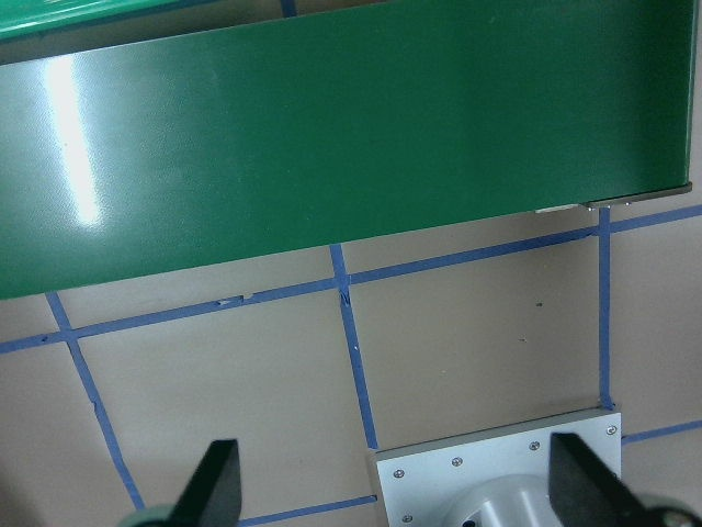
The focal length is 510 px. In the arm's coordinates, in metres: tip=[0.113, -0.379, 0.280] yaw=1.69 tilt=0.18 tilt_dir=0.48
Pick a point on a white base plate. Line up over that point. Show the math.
White base plate: at (496, 452)
Going straight down, the gripper lands at: (345, 237)
Gap right in the image ≈ 0.148 m
Gap up in the image ≈ -0.229 m
Image right, in the arm's axes = (cos(yaw), sin(yaw)) = (cos(1.69), sin(1.69)) = (-0.119, 0.993)
Image up, in the arm's axes = (-sin(yaw), cos(yaw)) = (-0.993, -0.119)
Move = gap right × image right + gap up × image up = 0.148 × (-0.119, 0.993) + (-0.229) × (-0.993, -0.119) = (0.210, 0.174) m
New position = tip + move = (0.113, -0.379) + (0.210, 0.174) = (0.323, -0.205) m
Length of the move = √(0.210² + 0.174²) = 0.273 m
Lined up to begin with (within 0.02 m)? 0.273 ≥ 0.02, so no
